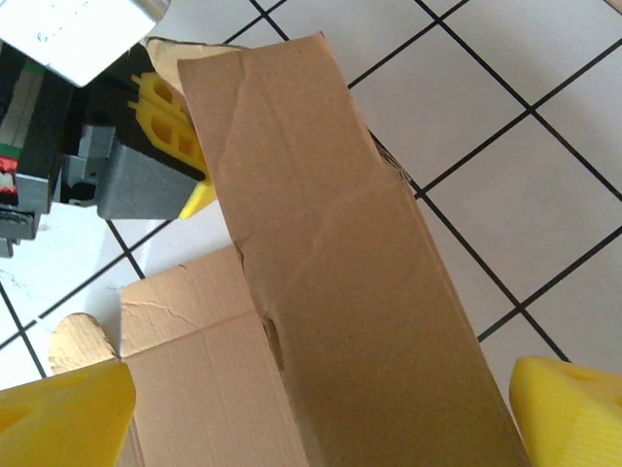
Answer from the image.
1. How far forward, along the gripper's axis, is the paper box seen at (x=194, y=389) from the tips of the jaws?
Around 12.2 cm to go.
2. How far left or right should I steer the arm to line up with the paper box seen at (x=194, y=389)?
My estimate is 8.3 cm to the left.
